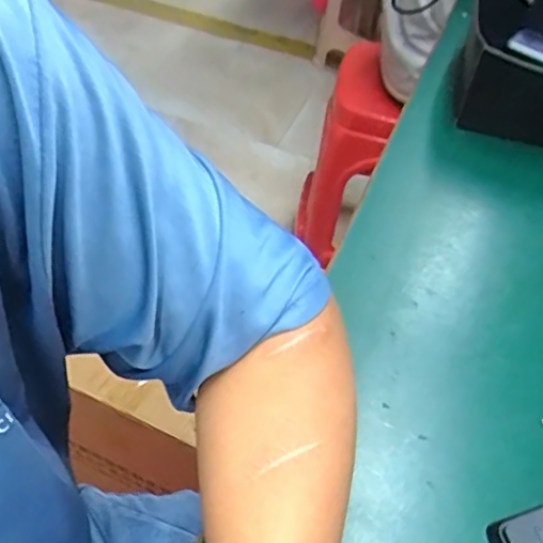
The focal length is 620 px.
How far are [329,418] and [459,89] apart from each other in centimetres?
47.3

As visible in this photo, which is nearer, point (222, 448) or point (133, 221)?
point (133, 221)

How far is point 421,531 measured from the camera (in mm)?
367

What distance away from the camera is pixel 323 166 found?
1.274 metres

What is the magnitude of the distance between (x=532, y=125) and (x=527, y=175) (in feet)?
0.252

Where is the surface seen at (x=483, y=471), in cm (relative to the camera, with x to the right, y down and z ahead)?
(14.3, 13.5, 39.8)

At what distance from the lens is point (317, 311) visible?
1.185ft

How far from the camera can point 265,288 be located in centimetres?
34.2

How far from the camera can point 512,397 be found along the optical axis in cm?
43.4

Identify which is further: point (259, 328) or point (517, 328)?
point (517, 328)

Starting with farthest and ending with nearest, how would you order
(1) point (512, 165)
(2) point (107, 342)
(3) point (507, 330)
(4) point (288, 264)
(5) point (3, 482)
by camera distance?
1. (1) point (512, 165)
2. (3) point (507, 330)
3. (4) point (288, 264)
4. (2) point (107, 342)
5. (5) point (3, 482)

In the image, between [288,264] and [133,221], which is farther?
[288,264]

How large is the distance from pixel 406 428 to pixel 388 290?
12.1 cm

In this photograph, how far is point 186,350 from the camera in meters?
0.338

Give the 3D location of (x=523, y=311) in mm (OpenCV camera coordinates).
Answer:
(204, 33, 490)

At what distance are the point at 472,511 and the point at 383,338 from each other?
5.81 inches

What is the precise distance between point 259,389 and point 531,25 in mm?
549

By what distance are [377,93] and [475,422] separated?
0.827 metres

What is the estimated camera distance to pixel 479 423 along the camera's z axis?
0.420 metres

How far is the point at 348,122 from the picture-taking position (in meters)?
1.158

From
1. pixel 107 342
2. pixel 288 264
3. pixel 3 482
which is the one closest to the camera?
pixel 3 482

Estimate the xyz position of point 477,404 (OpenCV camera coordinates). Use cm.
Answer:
(14.9, 9.6, 43.3)

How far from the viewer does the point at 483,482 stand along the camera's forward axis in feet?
1.288
